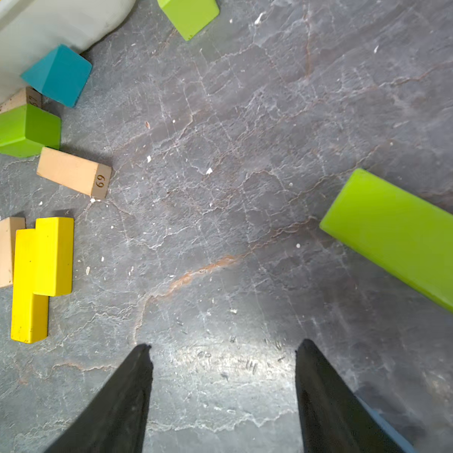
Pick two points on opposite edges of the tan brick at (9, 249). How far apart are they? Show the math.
Real size ~ 6.0 cm
Edges: (9, 217), (9, 285)
Size in pixels = 285 - 217 = 68 px
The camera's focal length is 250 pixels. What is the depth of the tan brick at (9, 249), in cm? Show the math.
Depth = focal length * real size / size in pixels = 250 * 6.0 / 68 = 22.1 cm
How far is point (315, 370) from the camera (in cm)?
7.9
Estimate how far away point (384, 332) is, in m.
0.124
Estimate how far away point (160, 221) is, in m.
0.184
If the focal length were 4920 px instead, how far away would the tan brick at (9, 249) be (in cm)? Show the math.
Depth = focal length * real size / size in pixels = 4920 * 6.0 / 68 = 434.1 cm
